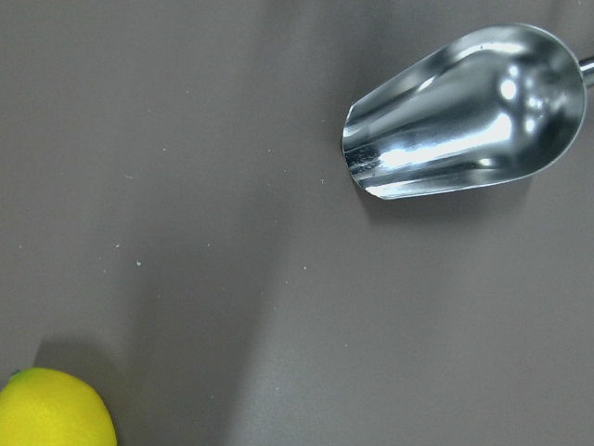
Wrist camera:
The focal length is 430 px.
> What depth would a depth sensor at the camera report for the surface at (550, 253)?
30.5 cm
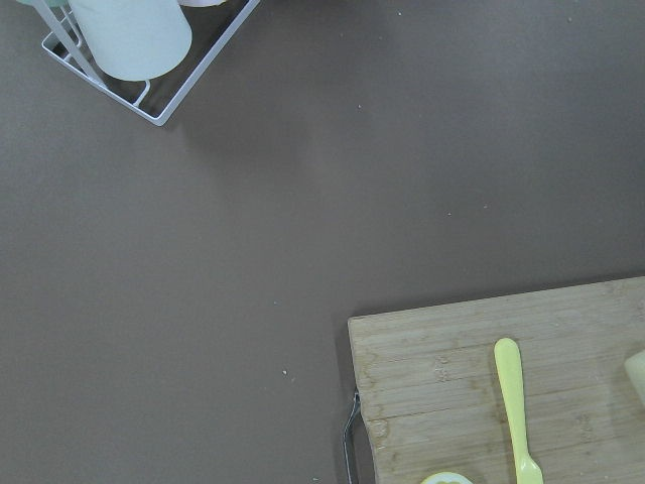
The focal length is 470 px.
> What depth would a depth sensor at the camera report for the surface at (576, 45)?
48.4 cm
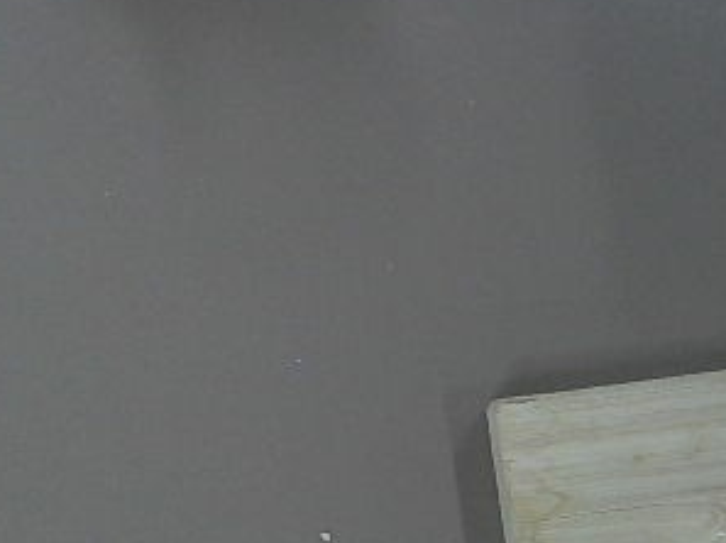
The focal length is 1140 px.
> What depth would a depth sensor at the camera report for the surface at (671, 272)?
40.0 cm
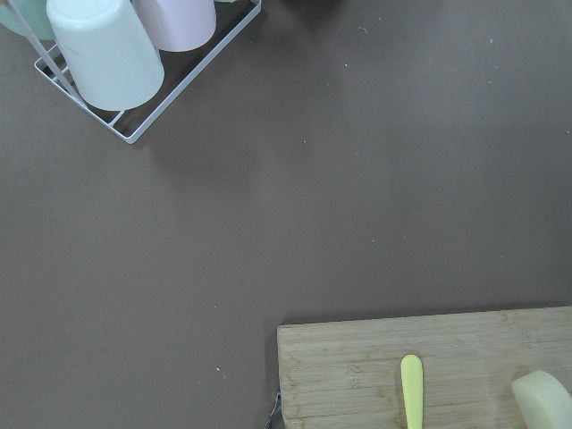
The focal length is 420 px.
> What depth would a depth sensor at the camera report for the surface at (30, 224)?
41.5 cm
